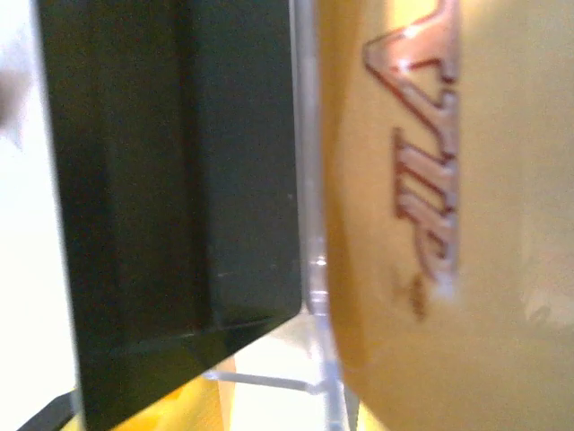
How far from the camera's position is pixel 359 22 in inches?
3.78

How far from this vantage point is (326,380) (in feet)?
0.392

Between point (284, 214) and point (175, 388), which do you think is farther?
point (284, 214)

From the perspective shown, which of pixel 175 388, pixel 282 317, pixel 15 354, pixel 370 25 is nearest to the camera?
pixel 175 388

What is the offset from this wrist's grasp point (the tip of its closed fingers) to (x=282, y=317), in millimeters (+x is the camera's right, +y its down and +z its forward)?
(-2, -2, 22)

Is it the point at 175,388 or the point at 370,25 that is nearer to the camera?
the point at 175,388

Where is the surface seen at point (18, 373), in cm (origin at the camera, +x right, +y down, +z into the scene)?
(-10.5, 6.2, 13.8)

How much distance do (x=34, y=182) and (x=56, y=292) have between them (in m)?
0.041

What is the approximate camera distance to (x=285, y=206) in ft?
0.379

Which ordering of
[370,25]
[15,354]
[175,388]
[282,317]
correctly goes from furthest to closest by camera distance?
[15,354]
[282,317]
[370,25]
[175,388]

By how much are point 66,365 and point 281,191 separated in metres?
0.107

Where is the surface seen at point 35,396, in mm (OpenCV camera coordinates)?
(-98, 71, 138)

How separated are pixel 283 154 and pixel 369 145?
28 mm

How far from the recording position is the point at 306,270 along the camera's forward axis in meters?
0.117

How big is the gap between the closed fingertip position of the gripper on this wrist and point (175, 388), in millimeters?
31

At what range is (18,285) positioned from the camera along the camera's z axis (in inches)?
5.26

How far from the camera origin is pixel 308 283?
0.385ft

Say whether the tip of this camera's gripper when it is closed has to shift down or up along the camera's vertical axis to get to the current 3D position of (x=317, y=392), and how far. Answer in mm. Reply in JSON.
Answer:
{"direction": "down", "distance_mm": 25}

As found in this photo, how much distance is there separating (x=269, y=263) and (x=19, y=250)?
9.7 centimetres

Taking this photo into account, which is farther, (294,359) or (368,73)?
(294,359)

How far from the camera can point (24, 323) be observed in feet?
0.443

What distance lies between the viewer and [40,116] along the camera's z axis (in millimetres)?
124

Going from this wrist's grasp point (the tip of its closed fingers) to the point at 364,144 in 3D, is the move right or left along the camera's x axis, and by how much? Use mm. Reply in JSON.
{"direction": "right", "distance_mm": 22}

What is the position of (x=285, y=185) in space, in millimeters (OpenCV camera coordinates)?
(1, -10, 115)

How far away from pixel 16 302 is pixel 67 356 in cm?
2.9

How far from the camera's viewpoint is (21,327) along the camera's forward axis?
5.34 inches
